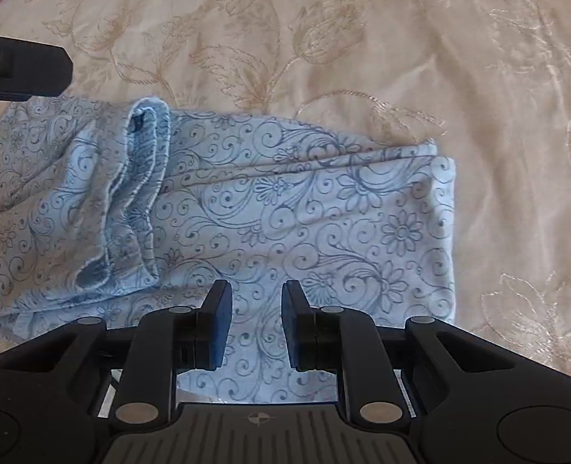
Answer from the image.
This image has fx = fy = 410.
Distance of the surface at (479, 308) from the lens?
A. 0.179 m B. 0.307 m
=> A
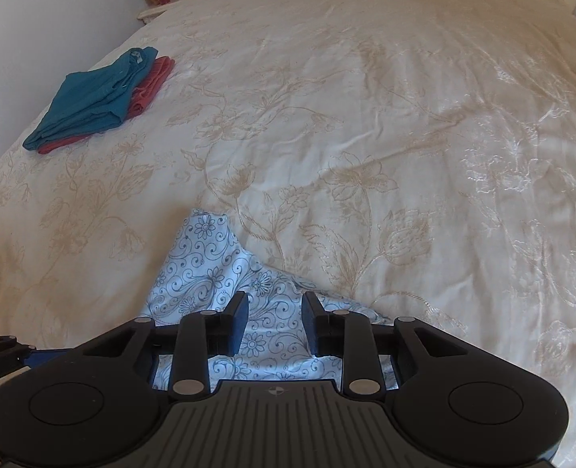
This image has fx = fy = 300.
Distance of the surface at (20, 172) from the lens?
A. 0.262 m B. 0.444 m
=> B
